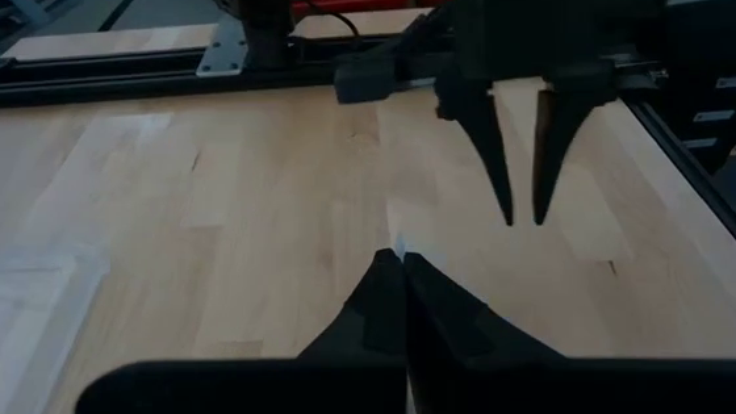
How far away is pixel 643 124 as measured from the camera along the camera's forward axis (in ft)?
1.308

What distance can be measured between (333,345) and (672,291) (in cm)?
30.1

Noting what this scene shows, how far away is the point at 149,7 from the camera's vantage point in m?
2.498

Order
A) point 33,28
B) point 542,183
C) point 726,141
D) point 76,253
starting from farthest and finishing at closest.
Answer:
point 33,28
point 726,141
point 76,253
point 542,183

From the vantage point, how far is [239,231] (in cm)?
33.2

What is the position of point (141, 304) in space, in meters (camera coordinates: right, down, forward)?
(-0.156, 0.067, 0.291)

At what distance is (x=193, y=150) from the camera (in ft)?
1.324

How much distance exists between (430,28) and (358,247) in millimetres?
260

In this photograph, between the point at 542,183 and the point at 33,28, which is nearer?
the point at 542,183

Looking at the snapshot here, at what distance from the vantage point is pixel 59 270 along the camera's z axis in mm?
314

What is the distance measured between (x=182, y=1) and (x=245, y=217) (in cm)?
272.6

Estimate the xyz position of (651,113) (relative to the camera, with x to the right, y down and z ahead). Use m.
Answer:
(0.273, -0.090, 0.407)

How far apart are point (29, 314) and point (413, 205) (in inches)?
11.16

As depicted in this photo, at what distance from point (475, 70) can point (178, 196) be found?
0.907ft

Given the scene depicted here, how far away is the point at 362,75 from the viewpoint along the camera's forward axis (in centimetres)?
21.1

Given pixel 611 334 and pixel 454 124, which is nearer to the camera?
pixel 611 334

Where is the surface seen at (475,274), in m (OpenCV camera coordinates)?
(0.074, 0.046, 0.296)

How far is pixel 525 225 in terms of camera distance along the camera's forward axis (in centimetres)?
32.3

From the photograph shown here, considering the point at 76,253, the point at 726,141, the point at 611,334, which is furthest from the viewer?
the point at 726,141

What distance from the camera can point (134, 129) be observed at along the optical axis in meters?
0.431

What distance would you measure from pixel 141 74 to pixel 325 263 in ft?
1.109

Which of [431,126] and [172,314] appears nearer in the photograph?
[172,314]

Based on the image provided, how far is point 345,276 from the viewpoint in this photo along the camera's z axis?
11.80 inches
